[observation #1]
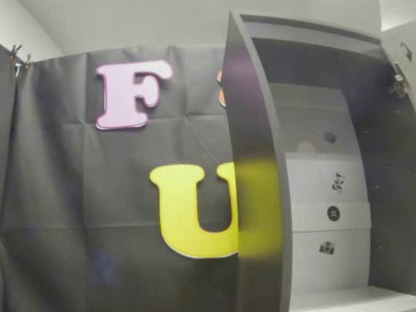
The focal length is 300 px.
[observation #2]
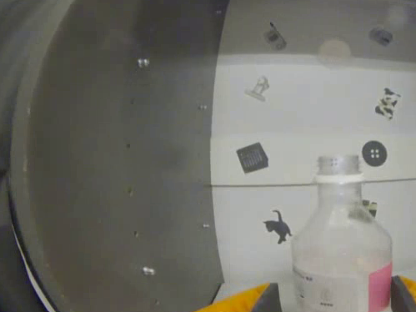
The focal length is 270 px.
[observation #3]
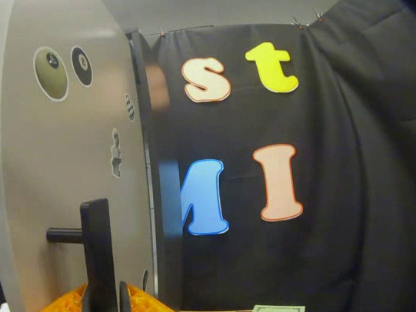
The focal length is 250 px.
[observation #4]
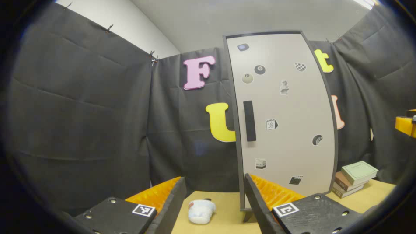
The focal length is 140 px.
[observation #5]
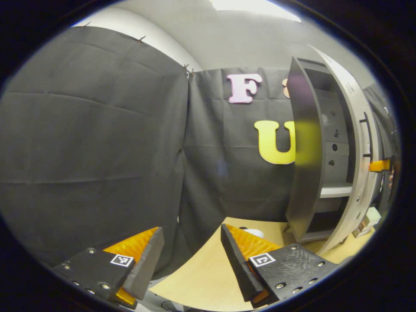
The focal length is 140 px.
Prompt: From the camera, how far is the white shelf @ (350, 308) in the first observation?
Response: 18.3 inches.

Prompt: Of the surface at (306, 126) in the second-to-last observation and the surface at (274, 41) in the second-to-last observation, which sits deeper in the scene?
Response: The surface at (274, 41) in the second-to-last observation.

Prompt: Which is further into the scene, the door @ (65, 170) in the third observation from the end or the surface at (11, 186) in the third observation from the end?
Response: The door @ (65, 170) in the third observation from the end.

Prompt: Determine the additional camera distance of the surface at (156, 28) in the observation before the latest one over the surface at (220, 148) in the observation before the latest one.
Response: 40.5 inches.

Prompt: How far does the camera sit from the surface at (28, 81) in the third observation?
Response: 4.1 inches.

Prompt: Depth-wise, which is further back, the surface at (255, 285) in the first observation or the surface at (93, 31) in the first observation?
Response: The surface at (93, 31) in the first observation.

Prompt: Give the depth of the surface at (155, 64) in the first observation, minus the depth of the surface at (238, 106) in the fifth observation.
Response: 6.4 inches.

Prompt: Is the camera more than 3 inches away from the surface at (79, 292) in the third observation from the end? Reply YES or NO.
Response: YES.

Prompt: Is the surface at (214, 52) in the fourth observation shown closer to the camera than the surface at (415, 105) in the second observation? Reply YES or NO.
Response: NO.

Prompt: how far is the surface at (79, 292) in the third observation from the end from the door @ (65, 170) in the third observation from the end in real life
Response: 3.4 inches.

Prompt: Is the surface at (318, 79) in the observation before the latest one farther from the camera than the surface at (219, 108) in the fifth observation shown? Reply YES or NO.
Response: NO.

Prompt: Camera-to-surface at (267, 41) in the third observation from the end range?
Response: 40.3 inches.

